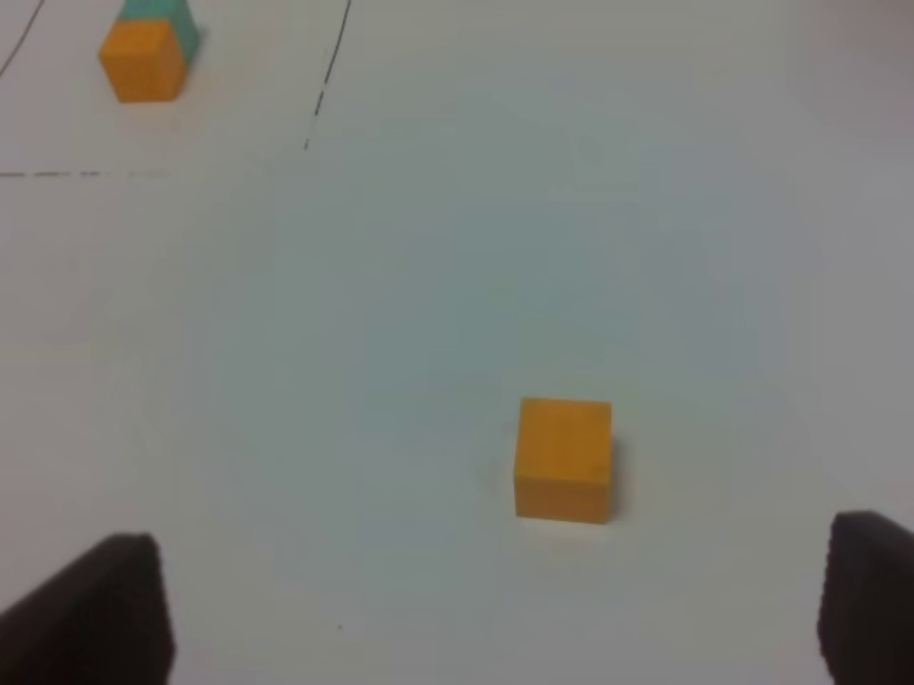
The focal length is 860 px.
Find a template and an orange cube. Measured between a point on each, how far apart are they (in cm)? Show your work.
Template: pixel (143, 49), depth ≈ 57.5 cm
Orange cube: pixel (563, 458), depth ≈ 36.4 cm
Gap in the image plane ≈ 35.1 cm
Depth gap = 57.5 - 36.4 = 21.1 cm
Straight-line distance = sqrt(gap in the image plane^2 + depth gap^2) = sqrt(35.1^2 + 21.1^2) = 41.0 cm
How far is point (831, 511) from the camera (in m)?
0.38
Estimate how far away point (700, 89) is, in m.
0.56
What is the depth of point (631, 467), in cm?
39.6
